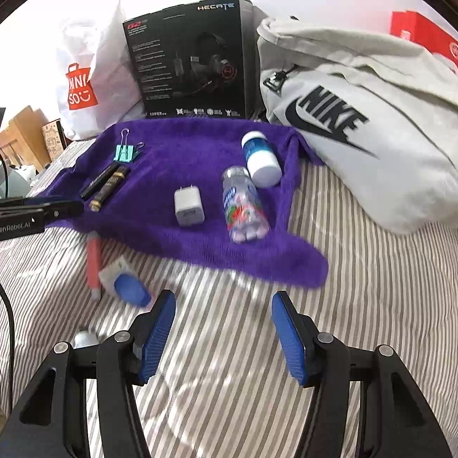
(1) What's the spatial distance between the white charger block seen at (189, 210) and the white jar seen at (263, 167) (millimeters)? A rough figure will do. Leave out the unit.
Solution: 91
(2) Find the distance between the white jar seen at (263, 167) and the camera. Report lengths in millimeters. A rough figure will do. Leave out the unit.
Solution: 220
(3) Tell me how far into the scene the white charger block seen at (189, 210) sits, measured from the camera. Report lengths in millimeters. A rough figure will do. Leave out the unit.
Solution: 209
(4) Estimate the white charger block seen at (189, 210)'s real width, not how big it looks in the image. Report lengths in millimeters. A rough figure will do. Leave out the unit.
Solution: 27
